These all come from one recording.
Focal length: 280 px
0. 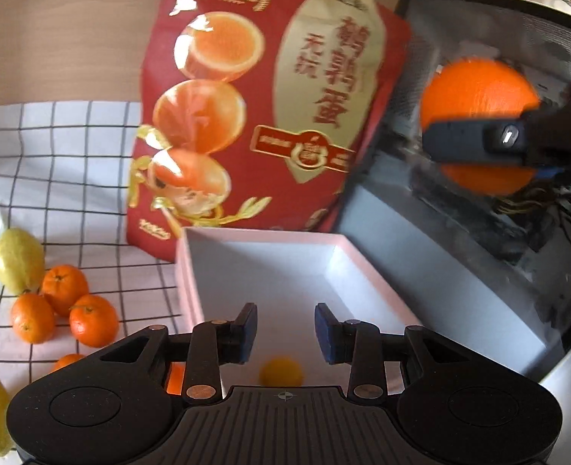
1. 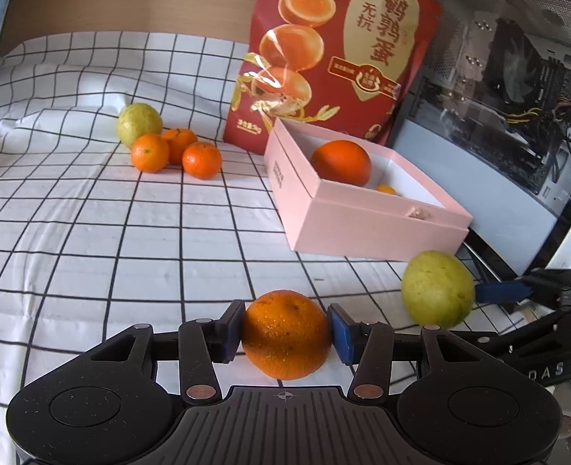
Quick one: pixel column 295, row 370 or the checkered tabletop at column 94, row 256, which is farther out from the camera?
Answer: The checkered tabletop at column 94, row 256.
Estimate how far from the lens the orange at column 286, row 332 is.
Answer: 117 millimetres.
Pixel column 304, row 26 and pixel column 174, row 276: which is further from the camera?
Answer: Pixel column 304, row 26.
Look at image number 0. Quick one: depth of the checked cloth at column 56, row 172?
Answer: 252 millimetres.
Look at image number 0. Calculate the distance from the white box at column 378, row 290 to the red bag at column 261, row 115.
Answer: 216 millimetres.
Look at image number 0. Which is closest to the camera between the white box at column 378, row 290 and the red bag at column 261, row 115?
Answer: The red bag.
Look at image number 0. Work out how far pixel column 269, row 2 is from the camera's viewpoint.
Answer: 201 millimetres.
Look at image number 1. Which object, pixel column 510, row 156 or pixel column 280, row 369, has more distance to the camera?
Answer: Pixel column 510, row 156.
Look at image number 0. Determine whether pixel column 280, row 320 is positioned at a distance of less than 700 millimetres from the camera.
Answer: Yes.
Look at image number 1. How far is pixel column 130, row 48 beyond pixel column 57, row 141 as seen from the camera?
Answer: 51 millimetres.
